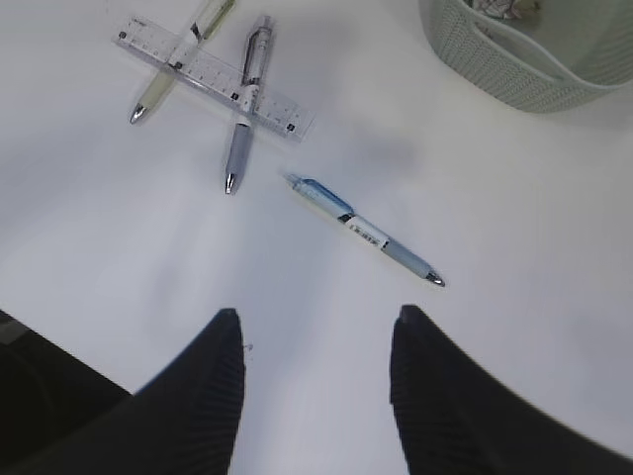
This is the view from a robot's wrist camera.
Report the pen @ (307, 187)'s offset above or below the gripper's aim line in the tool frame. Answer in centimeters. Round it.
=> down 6 centimeters
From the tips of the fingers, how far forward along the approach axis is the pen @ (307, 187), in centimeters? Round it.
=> ~25 centimeters
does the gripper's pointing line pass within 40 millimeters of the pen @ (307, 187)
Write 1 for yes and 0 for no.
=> 0
